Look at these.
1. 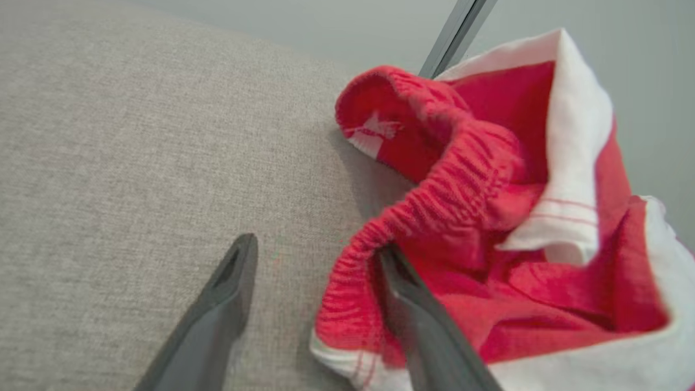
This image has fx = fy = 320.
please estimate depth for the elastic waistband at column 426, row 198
9.3 cm.
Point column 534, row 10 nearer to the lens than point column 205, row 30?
No.
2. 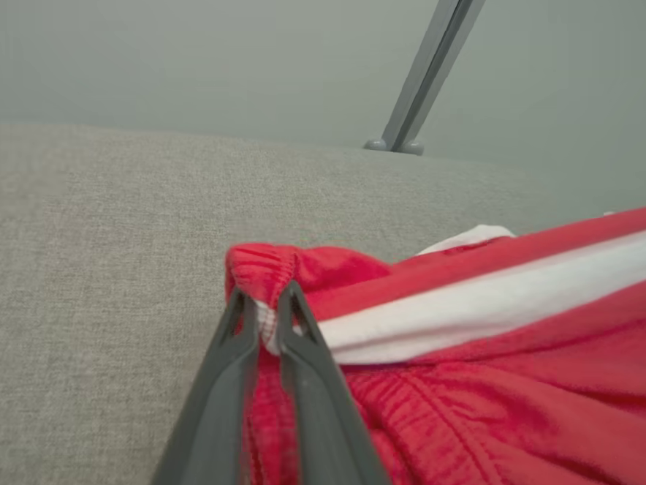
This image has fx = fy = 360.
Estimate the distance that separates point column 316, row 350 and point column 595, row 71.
75.9 cm.
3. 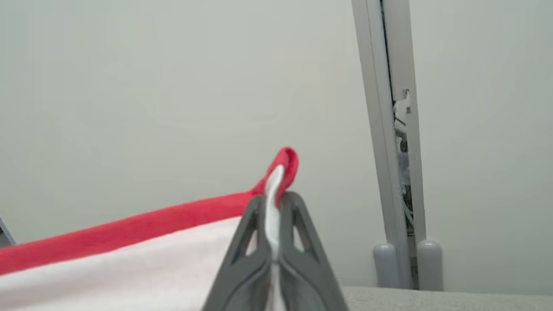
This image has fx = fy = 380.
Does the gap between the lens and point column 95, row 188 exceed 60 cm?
Yes.
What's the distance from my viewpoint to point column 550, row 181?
52.4 cm.
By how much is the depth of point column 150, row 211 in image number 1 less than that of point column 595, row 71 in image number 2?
51.0 cm.
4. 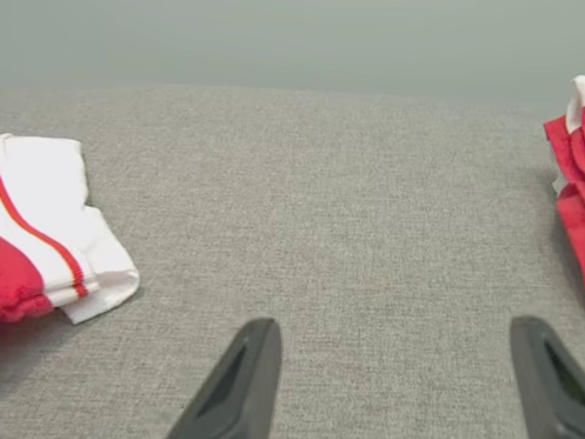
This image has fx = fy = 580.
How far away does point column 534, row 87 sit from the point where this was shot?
68.2 cm.
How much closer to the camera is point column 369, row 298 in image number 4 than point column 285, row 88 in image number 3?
36.7 cm.
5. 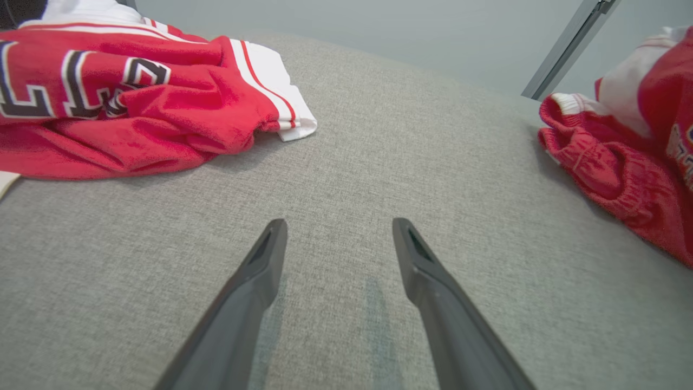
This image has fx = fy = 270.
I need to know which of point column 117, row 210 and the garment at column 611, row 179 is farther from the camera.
The garment at column 611, row 179.
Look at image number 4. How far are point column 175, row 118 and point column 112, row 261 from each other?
17.7 cm.
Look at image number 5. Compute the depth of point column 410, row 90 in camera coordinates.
28.2 cm.
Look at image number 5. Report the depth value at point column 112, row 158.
14.0 cm.
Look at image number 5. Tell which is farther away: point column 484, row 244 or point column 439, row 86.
Point column 439, row 86.
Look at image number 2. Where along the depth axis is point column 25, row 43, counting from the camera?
38.8 cm.
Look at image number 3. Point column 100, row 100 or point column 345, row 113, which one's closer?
Point column 345, row 113.
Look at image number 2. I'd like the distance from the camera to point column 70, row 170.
19.4 cm.
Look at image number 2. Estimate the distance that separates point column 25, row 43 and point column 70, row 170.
34.6 cm.
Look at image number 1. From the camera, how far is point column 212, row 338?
6.7 cm.
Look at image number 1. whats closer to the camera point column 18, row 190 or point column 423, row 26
Point column 18, row 190.
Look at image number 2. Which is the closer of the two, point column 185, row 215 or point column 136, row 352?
Point column 136, row 352.
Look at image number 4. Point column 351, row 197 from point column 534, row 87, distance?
50.2 cm.
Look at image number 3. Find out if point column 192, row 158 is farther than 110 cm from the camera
No.
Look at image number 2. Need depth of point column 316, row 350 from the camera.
7.7 cm.
